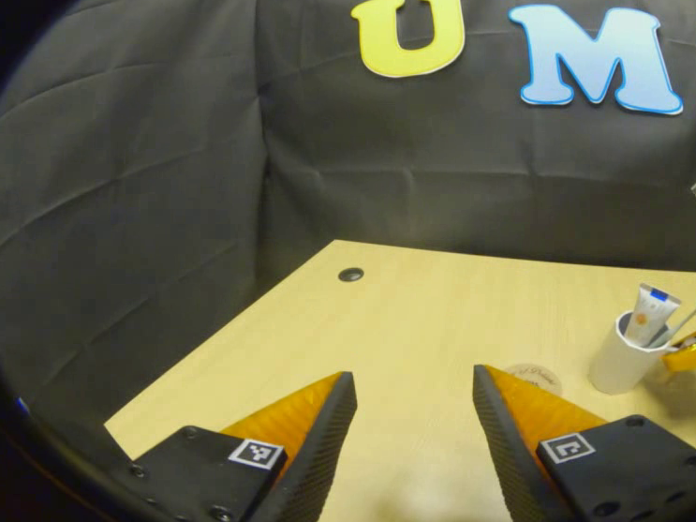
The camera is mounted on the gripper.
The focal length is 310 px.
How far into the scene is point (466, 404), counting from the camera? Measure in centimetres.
33.7 cm from the camera.
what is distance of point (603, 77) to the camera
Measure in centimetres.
About 34.3 cm.
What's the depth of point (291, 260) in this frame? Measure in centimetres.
Estimated at 116.4 cm.
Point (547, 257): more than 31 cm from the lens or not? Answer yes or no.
Yes.
